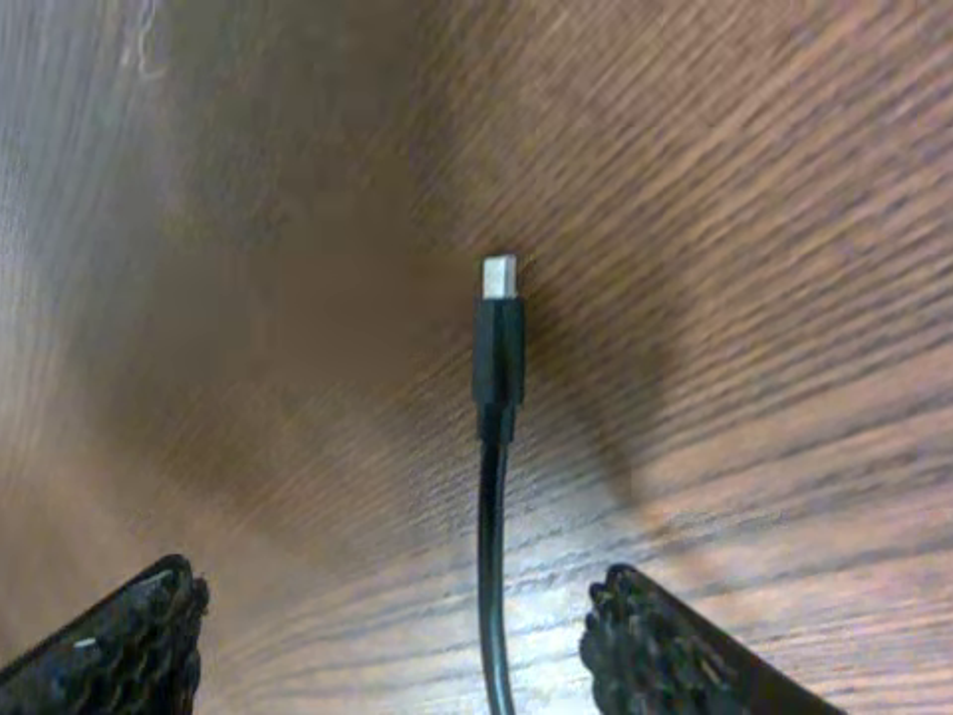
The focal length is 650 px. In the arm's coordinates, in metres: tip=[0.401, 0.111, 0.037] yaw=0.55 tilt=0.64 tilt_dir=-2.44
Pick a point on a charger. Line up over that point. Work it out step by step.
Charger: at (491, 495)
Where the gripper would land: (542, 438)
Offset right in the image ≈ -0.005 m
Offset up in the image ≈ -0.011 m
Image right, in the arm's axes = (cos(yaw), sin(yaw)) = (cos(0.55), sin(0.55)) = (0.853, 0.523)
Image up, in the arm's axes = (-sin(yaw), cos(yaw)) = (-0.523, 0.853)
Move = offset right · image right + offset up · image up = -0.005 · (0.853, 0.523) + (-0.011) · (-0.523, 0.853) = (0.001, -0.012) m
New position = tip + move = (0.401, 0.111) + (0.001, -0.012) = (0.402, 0.099) m
Length of the move = √(0.001² + (-0.012)²) = 0.012 m
Lined up to begin with (within 0.02 m)? 0.012 < 0.02, so yes
